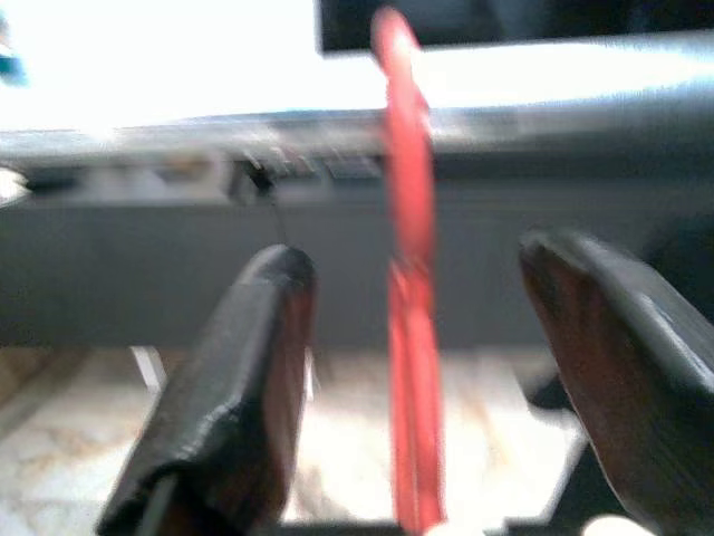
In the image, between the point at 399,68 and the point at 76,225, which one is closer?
the point at 399,68

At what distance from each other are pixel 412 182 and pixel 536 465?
1052 millimetres

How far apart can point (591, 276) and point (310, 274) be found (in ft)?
0.18

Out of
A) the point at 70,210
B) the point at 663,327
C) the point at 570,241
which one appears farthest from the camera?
the point at 70,210

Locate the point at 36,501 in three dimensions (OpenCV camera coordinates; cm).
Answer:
(-65.1, 48.8, 89.1)

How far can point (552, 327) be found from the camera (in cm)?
8.9

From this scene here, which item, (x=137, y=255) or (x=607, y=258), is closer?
(x=607, y=258)

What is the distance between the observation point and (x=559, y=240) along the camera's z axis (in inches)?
3.49

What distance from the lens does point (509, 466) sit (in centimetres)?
96.0

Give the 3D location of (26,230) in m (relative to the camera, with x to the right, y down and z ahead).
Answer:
(-0.621, -0.053, 0.824)

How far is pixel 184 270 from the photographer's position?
84.5cm

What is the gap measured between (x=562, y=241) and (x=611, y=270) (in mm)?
16

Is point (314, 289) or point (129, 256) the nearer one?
point (314, 289)

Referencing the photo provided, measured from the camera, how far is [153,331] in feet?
2.98

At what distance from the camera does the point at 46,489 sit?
2.991 ft

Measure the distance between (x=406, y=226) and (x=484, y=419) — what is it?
1.10m

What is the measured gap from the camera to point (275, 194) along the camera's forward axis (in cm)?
82.6

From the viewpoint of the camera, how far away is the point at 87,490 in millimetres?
911

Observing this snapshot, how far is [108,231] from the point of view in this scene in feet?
2.68

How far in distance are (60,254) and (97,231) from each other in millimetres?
95

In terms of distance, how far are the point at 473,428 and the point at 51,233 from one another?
98.0cm

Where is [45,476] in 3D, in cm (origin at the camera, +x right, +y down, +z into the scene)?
(-66.8, 46.0, 93.9)

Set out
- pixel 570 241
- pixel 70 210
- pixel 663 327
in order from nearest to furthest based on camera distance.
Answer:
pixel 663 327
pixel 570 241
pixel 70 210
